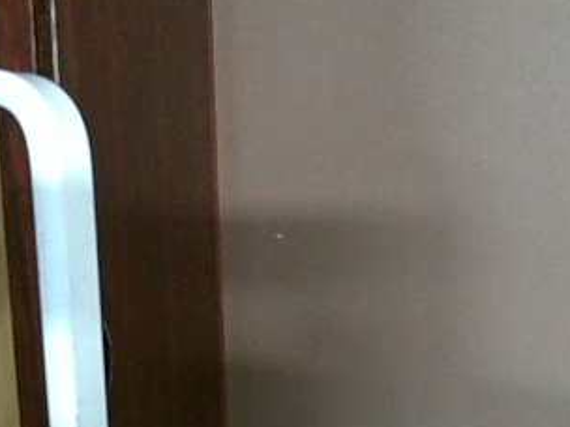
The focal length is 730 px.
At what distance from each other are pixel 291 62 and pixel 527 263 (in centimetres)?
12.1

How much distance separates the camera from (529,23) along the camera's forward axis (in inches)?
10.39

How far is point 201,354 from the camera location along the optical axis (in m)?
0.296

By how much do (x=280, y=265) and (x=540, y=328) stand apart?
10.7 cm

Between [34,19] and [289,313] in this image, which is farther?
[289,313]

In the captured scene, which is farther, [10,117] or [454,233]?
[454,233]

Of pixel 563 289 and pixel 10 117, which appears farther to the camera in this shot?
pixel 563 289

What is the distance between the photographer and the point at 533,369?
0.276 meters

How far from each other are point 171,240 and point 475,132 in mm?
121

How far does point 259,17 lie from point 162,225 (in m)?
0.097

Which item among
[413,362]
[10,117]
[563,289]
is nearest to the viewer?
[10,117]

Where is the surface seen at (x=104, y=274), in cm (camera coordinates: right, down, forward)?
(-5.6, 1.9, 22.5)

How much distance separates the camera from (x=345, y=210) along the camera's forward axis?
29.4 centimetres

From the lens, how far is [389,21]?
0.281 metres

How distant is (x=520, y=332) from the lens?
27.6 centimetres

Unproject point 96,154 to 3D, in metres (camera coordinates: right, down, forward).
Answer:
(-0.057, -0.018, 0.221)

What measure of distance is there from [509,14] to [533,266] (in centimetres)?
9.4

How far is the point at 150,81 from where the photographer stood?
25.5 cm

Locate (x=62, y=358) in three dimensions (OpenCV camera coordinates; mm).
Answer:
(-47, 31, 151)

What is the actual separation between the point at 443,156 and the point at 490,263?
0.045 m

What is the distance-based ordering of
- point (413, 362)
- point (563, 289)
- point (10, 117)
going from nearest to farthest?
point (10, 117) < point (563, 289) < point (413, 362)

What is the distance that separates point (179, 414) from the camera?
0.276 metres

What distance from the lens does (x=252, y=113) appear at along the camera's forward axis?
11.93 inches
